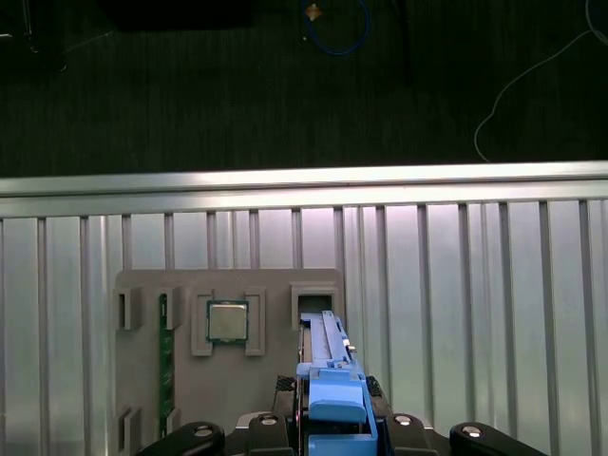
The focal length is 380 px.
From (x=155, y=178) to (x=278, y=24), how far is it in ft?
3.444

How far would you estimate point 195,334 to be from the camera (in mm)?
330

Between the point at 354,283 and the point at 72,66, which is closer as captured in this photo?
the point at 354,283

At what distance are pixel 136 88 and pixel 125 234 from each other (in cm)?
101.6

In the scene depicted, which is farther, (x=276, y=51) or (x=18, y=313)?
(x=276, y=51)

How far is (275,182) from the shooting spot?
35.1 centimetres

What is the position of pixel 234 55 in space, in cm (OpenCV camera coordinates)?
(-22.3, -56.3, 119.0)

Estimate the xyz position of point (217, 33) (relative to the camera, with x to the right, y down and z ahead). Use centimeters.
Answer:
(-27.8, -63.4, 119.1)

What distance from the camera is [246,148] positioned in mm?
1183

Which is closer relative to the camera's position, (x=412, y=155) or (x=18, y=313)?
(x=18, y=313)

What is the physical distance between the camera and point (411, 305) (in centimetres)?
35.3

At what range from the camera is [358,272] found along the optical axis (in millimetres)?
353

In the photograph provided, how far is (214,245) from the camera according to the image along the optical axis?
0.349 m

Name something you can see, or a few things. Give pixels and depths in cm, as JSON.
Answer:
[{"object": "processor chip", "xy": [227, 321], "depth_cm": 32.8}, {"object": "green memory stick", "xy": [163, 358], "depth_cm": 31.8}]

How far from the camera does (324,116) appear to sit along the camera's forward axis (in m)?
1.192

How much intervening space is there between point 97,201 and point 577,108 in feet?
4.765

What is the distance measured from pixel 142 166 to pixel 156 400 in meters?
0.987

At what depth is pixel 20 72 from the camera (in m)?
1.174
